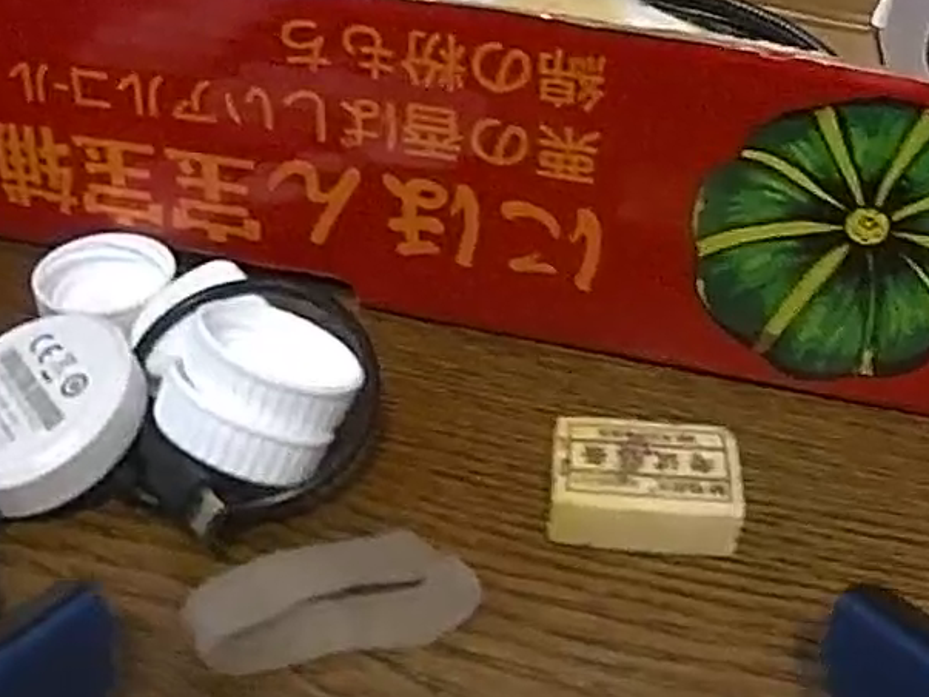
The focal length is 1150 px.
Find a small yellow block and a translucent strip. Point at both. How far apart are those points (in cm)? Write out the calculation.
Small yellow block: at (647, 483), depth: about 18.2 cm
Translucent strip: at (332, 602), depth: about 16.8 cm
Gap in the image plane: about 5.2 cm
Depth gap = 18.2 - 16.8 = 1.4 cm
Distance = sqrt(gap in the image plane^2 + depth gap^2) = sqrt(5.2^2 + 1.4^2) = 5.4 cm
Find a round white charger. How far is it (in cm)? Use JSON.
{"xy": [39, 421], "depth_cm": 18.0}
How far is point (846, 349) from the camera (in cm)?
21.0
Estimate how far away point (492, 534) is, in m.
0.186
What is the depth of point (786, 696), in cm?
16.2
